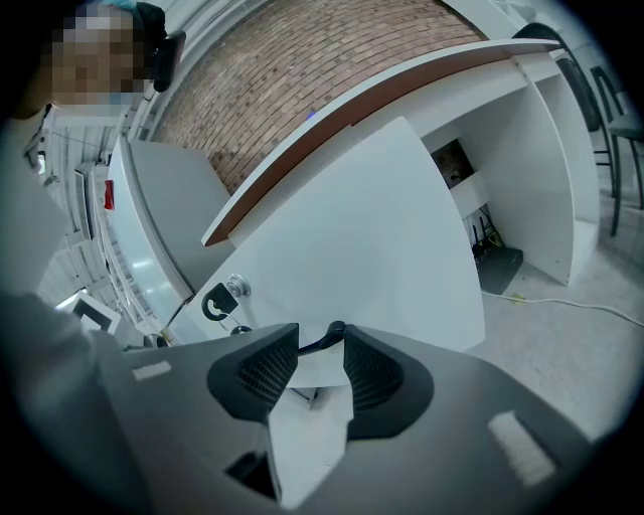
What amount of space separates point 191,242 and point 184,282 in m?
0.16

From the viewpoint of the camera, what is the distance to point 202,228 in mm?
539

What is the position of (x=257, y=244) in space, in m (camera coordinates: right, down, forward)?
(-0.052, -0.005, 0.119)

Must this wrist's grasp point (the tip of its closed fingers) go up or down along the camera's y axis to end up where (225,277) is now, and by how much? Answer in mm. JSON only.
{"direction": "up", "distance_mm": 28}

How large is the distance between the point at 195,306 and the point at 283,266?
5.66 inches

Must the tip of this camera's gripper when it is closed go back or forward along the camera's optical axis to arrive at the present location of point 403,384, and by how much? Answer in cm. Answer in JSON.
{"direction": "back", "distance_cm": 6.4}

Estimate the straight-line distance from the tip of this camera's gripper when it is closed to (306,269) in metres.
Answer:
0.04

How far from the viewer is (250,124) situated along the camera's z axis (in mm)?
686

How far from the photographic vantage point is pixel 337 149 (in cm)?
21.2

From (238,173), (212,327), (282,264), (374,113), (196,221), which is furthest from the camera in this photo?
(238,173)

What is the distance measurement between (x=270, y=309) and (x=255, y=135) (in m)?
0.97

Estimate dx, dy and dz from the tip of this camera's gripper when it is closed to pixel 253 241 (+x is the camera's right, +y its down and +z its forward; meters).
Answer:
(-0.049, -0.061, 0.013)

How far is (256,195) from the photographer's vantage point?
0.24 m

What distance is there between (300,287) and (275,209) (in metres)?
0.19

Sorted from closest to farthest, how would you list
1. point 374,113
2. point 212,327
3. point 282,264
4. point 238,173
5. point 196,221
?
point 282,264
point 212,327
point 374,113
point 196,221
point 238,173

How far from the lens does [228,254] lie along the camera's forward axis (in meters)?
0.60

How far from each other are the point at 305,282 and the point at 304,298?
0.044 feet

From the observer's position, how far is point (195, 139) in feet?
2.55

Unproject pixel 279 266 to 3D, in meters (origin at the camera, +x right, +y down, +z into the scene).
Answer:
(-0.033, 0.012, 0.117)

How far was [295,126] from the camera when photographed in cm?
65.4

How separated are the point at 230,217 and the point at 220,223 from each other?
21 millimetres

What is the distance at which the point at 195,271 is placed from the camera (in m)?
0.44

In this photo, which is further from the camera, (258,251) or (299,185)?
(299,185)

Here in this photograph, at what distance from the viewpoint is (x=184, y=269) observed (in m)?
0.41

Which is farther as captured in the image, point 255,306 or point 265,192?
point 265,192

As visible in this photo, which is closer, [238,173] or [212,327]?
[212,327]

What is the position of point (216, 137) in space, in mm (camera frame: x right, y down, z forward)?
(-684, -749, 747)
